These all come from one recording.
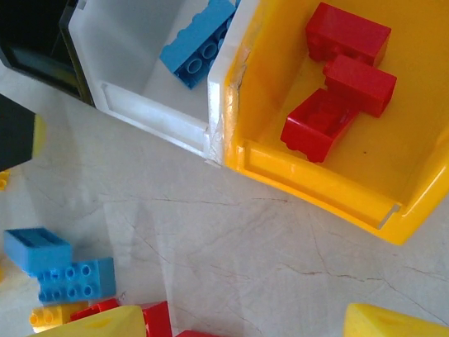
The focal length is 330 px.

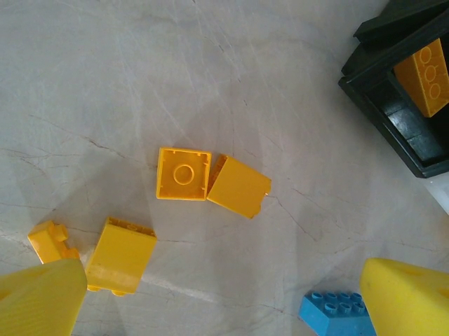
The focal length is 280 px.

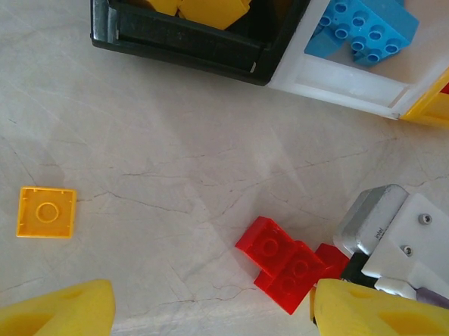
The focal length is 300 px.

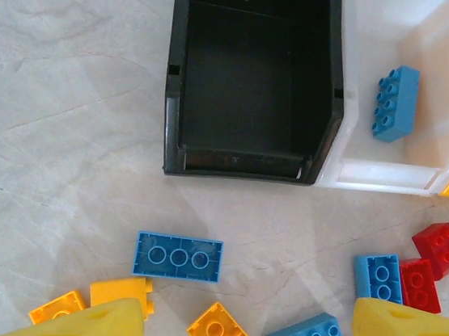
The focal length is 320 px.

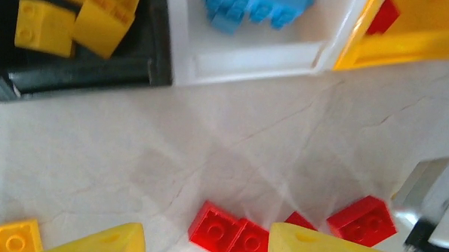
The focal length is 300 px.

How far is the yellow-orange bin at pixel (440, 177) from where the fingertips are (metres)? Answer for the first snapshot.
0.110
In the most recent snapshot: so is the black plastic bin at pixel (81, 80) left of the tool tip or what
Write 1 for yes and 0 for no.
1
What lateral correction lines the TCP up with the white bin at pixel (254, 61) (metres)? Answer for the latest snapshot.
right by 0.035
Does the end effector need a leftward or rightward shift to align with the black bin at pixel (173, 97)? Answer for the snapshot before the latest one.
left
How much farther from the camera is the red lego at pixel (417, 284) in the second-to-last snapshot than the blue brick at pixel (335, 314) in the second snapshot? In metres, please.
0.061
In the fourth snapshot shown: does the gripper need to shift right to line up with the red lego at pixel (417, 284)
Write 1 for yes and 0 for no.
1
